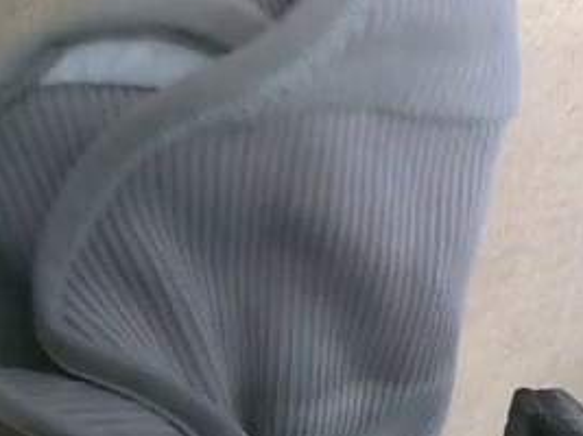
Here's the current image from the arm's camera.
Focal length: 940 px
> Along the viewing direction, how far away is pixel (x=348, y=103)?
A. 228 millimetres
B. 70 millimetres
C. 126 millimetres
C.
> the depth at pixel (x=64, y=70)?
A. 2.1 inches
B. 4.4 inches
B.
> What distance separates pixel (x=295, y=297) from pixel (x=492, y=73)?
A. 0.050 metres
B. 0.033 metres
A.
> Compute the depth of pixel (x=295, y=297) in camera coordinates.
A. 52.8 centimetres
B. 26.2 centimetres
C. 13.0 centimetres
C.
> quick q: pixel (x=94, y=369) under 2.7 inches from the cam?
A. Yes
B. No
B.
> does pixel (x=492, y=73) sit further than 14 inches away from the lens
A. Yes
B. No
B.
